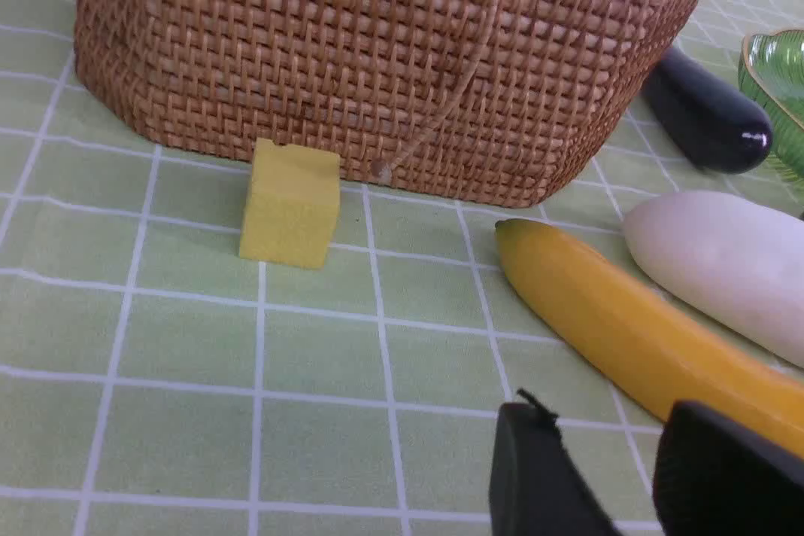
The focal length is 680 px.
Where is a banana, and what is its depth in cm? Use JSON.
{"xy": [668, 362], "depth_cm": 24.5}
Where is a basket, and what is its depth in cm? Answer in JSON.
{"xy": [465, 95], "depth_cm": 27.0}
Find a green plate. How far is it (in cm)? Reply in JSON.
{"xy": [778, 55], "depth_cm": 53.0}
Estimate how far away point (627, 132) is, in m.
0.437
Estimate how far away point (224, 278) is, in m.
0.253
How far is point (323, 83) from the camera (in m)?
0.265
